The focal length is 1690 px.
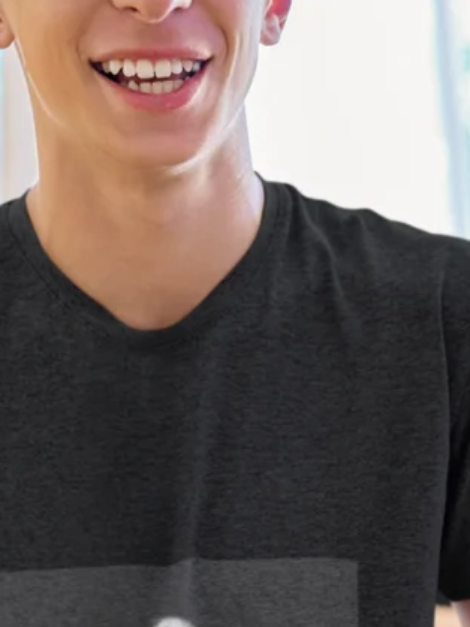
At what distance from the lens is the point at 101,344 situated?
113cm

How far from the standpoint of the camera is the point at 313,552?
1102 millimetres

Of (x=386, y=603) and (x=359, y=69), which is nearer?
(x=386, y=603)

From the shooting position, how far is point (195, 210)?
45.6 inches

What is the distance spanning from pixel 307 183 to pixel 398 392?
13.6ft

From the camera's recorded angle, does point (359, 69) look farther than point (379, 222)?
Yes

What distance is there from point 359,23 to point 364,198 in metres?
0.53

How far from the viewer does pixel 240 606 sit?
3.56ft

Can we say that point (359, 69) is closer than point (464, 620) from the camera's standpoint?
No

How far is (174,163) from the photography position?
110 centimetres

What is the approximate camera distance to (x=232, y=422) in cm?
112

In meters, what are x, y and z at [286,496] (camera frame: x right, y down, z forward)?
(0.03, 0.12, 1.11)

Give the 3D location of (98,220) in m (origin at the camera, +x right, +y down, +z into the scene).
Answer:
(-0.09, -0.06, 1.16)

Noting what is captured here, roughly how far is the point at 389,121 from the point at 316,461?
13.2 feet

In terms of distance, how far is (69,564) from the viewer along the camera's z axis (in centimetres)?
108

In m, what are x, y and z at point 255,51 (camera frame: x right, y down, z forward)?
(0.01, -0.18, 1.15)

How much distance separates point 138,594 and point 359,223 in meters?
0.31

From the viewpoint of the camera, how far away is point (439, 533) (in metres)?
1.13

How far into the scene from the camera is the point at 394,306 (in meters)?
1.15

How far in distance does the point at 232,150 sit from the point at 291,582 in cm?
30

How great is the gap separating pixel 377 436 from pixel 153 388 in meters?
0.15
